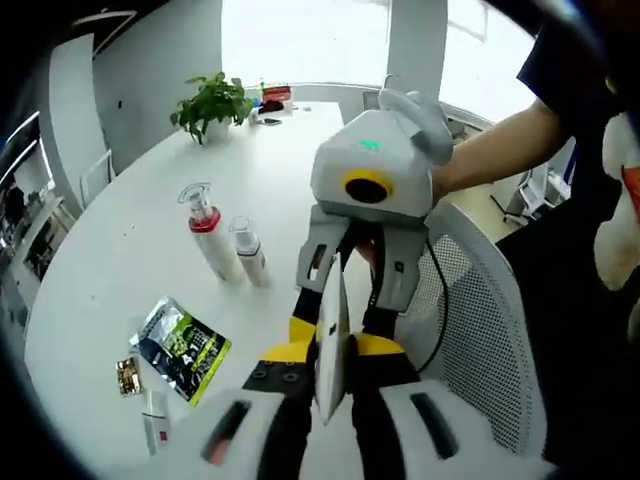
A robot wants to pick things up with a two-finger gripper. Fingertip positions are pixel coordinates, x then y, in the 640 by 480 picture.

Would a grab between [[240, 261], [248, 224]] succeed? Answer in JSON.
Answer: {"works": true}

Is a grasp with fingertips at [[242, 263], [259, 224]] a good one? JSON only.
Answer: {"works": true}

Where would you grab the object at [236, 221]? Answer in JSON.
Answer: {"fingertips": [[228, 251], [262, 232]]}

